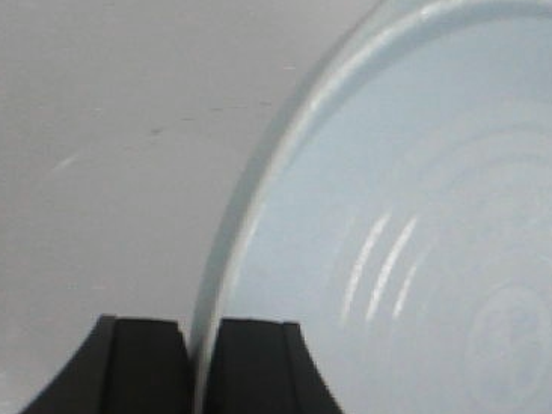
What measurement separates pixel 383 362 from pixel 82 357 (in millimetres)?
77

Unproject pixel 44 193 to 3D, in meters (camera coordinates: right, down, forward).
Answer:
(-0.081, -0.005, 0.253)

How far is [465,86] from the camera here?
6.12 inches

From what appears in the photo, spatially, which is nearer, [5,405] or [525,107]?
[525,107]

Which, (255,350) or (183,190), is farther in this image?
(183,190)

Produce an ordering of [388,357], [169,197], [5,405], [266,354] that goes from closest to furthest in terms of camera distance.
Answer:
1. [266,354]
2. [388,357]
3. [5,405]
4. [169,197]

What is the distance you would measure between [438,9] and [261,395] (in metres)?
0.087

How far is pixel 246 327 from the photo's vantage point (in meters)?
0.113

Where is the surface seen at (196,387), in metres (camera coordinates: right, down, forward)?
(-0.012, 0.026, 0.107)

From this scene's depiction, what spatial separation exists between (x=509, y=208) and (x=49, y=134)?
159mm

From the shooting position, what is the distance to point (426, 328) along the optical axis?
0.161 meters

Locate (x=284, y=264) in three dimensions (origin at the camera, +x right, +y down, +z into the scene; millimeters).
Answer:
(2, 11, 141)

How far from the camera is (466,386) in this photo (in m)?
0.169

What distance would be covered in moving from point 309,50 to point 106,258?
0.118m

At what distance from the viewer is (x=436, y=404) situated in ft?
0.543

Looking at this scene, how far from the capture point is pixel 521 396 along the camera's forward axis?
0.582 ft

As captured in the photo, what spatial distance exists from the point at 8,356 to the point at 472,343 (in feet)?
0.514

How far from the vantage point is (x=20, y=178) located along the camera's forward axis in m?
0.250

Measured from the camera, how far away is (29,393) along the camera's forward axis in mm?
248

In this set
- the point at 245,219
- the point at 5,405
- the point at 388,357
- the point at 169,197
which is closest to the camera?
the point at 245,219

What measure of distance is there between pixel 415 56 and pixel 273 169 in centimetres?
3.6

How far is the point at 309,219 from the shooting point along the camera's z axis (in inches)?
5.60

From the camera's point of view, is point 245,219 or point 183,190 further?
point 183,190
